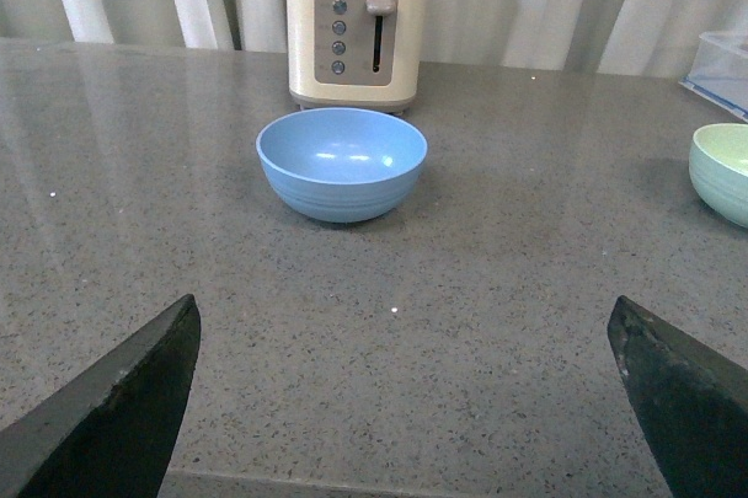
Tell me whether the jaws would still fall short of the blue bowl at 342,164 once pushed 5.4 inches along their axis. yes
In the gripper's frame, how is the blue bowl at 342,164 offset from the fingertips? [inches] left by 0.7, down by 4.7, forward by 13.1
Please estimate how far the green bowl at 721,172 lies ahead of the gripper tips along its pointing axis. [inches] 10.5
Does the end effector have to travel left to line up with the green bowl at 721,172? no
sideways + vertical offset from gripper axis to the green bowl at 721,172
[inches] right by 11.0, down by 3.7
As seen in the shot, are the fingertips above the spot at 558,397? yes
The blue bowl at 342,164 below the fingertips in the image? no
